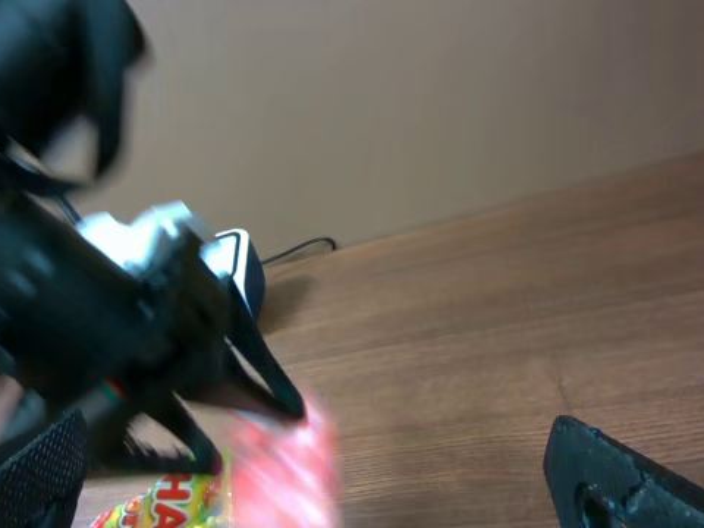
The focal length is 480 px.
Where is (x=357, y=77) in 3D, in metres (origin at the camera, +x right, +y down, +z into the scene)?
(0.005, -0.214, 0.544)

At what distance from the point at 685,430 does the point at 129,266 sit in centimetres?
30.5

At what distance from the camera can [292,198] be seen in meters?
0.618

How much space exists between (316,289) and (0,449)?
49.2 centimetres

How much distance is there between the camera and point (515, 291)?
1.442 ft

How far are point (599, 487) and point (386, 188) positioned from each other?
54.2 centimetres

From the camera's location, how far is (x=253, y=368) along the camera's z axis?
0.707 ft

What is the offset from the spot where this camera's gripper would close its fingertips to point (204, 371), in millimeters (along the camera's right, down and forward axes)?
(-43, 2, 64)

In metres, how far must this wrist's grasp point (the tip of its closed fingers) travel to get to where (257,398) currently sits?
0.099

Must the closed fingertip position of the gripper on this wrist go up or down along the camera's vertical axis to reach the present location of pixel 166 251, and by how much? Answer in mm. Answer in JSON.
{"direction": "up", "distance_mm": 39}

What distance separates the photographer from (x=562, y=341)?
367 mm

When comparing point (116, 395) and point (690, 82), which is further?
point (690, 82)

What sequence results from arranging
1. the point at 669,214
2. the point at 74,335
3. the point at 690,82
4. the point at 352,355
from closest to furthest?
the point at 74,335, the point at 352,355, the point at 669,214, the point at 690,82

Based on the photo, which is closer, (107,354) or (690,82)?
(107,354)

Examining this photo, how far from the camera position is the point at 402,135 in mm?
574

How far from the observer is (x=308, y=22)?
0.519 m

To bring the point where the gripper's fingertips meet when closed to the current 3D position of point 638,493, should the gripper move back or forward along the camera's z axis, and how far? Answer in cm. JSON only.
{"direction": "back", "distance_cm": 2.3}

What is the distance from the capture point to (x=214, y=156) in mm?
594

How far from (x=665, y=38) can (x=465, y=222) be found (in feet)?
0.902

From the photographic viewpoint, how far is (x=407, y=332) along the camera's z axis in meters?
0.436

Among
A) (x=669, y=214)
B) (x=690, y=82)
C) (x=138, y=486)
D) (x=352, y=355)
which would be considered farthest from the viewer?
(x=690, y=82)

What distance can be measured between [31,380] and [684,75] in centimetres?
64.9

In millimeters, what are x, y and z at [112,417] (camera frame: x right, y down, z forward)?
(-81, 52, 155)

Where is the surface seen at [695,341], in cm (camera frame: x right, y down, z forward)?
(22.7, 5.1, 33.1)

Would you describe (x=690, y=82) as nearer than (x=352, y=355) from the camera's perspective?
No

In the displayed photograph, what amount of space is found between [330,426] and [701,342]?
25.8 cm

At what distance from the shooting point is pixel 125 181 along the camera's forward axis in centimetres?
61.5
